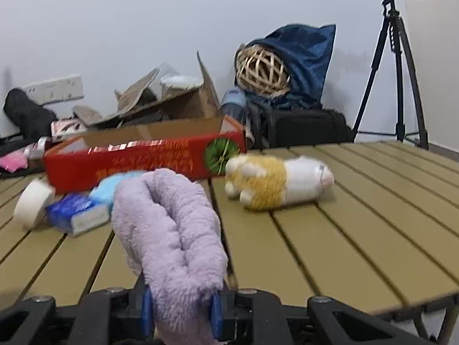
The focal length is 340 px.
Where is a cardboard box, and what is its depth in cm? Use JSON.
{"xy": [197, 149], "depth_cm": 52.2}
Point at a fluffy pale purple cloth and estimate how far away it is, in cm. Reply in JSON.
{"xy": [166, 223], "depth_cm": 13.7}
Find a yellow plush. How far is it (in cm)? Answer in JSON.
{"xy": [265, 182], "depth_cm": 36.6}
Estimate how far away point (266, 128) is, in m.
0.717
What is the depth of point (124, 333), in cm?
9.3
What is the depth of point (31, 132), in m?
1.143
